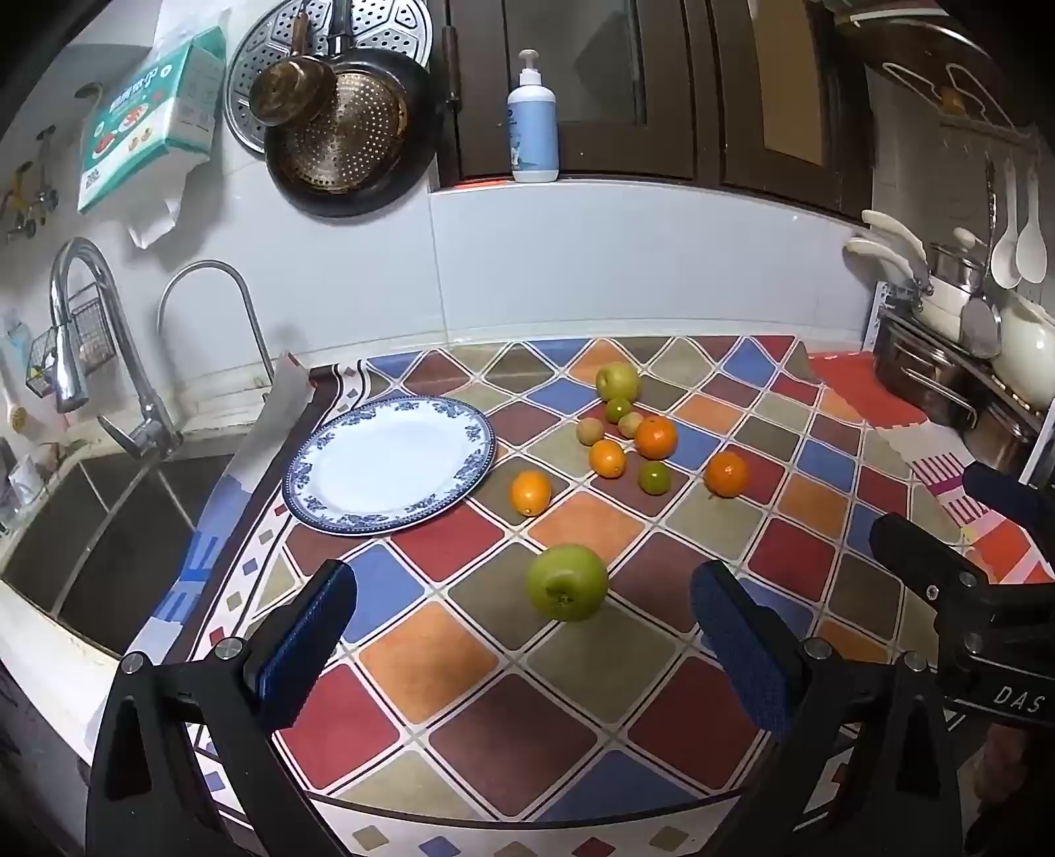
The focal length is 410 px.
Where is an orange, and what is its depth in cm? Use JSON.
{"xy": [531, 493], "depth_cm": 30.9}
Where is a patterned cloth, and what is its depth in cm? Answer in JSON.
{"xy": [462, 712], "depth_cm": 19.4}
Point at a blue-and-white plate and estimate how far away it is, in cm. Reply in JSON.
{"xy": [317, 508], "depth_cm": 32.7}
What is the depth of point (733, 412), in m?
0.43
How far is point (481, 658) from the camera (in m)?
0.22
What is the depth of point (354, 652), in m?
0.23
